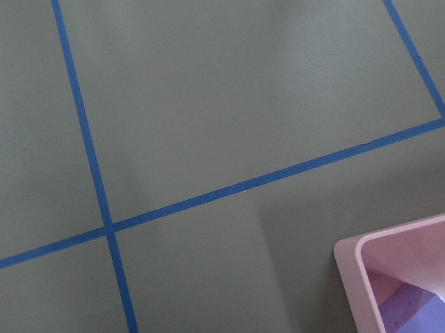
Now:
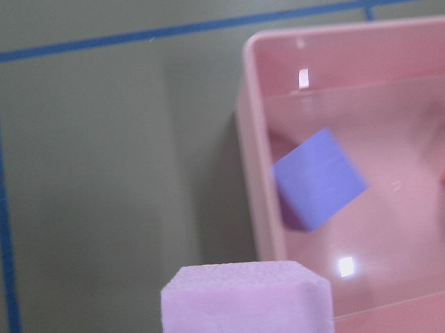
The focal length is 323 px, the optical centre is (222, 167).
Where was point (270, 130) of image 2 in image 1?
[368, 269]
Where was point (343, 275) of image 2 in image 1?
out of view
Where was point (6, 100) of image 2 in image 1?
[129, 262]
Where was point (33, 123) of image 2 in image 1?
[153, 281]
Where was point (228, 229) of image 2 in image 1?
out of view
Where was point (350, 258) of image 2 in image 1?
out of view
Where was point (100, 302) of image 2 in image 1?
out of view
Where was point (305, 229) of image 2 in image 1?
out of view
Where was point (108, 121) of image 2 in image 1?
[216, 273]
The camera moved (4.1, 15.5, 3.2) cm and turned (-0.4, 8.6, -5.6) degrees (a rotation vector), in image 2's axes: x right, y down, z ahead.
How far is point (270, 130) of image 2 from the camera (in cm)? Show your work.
In image 1: (368, 269)
Lens distortion: small
With the camera's turn undone = (368, 269) rotated by (0.4, -8.6, 5.6) degrees = (303, 272)
Disparity in y = 272 - 130 = 142 px
Pixels from centre = 272 - 167 = 105 px
Depth = (focal length × move down - pixels from centre × move ahead) / disparity = (323 × 15.5 - 105 × 3.2) / 142 = (5006.5 - 336) / 142 = 4670.5 / 142 = 32.9 cm
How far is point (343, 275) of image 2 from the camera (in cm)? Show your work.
In image 1: out of view, so can't triangulate
Depth ≈ 31.2 cm
